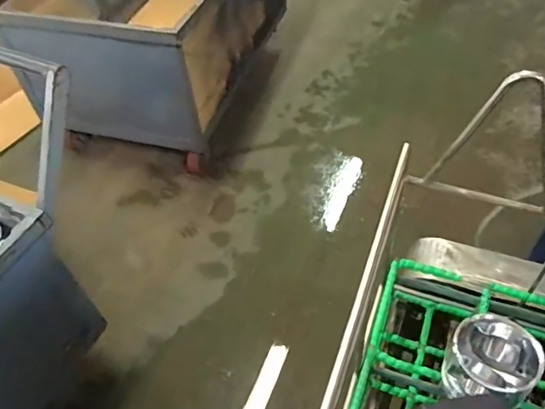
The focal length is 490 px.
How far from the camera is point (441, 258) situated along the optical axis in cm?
81.2

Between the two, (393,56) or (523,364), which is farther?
(393,56)

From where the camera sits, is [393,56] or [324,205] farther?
[393,56]

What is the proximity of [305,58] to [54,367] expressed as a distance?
1.64 meters

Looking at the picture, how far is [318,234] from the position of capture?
5.659 feet

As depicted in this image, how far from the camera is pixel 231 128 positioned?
6.574 ft

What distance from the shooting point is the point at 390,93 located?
2730 millimetres

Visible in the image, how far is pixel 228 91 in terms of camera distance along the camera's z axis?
75.99 inches

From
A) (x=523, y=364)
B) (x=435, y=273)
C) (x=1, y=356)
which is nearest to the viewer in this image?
(x=523, y=364)

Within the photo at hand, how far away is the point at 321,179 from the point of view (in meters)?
1.81

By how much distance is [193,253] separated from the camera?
1.64m

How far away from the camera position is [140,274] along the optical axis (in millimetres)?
1579

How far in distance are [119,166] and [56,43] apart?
0.50 meters

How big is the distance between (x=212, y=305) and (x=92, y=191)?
71.3cm

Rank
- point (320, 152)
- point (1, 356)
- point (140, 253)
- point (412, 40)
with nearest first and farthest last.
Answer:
point (1, 356), point (140, 253), point (320, 152), point (412, 40)

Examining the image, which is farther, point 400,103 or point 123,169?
point 400,103

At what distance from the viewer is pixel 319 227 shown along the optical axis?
1739mm

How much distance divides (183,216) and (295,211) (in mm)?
407

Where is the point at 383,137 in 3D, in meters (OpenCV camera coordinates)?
(0.636, -0.383, 2.770)

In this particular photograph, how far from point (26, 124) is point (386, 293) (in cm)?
194.8

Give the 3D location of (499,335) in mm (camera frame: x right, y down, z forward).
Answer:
(267, 154, 573)

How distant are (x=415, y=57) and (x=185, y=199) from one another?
1.55 metres

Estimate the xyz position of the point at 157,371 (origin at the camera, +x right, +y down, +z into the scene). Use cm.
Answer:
(-32.3, 47.0, 137.3)
